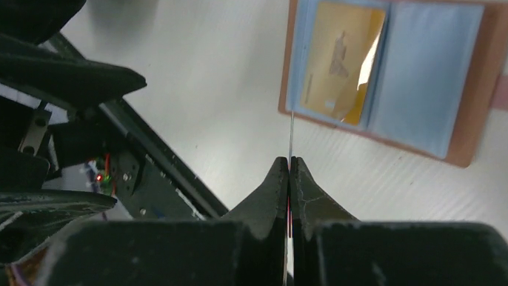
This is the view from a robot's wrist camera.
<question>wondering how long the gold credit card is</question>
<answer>It measures roughly 0.09 meters.</answer>
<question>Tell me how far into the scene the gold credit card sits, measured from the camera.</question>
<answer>That's 0.23 meters.</answer>
